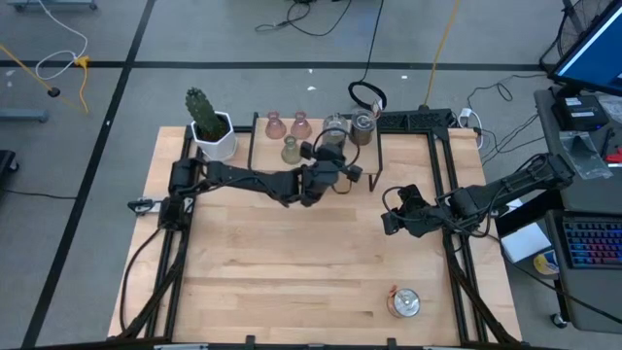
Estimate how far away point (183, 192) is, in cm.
69.5
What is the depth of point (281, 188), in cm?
75.7
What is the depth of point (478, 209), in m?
0.679
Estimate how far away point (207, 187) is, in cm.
71.2
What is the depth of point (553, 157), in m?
0.738
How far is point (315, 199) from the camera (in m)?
0.792
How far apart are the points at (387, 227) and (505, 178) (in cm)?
28.9
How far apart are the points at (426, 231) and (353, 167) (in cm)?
24.4
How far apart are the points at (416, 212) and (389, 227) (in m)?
0.092
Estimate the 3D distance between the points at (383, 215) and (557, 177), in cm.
39.1
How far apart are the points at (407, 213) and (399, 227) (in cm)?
4.7
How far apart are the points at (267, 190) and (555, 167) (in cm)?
68.8
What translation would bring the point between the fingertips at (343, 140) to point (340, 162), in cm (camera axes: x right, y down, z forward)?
-1.5, 6.7, -6.5
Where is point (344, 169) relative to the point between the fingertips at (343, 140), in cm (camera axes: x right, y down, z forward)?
-0.3, 8.5, -5.4
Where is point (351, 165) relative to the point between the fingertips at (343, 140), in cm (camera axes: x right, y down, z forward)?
1.3, 7.5, -7.6
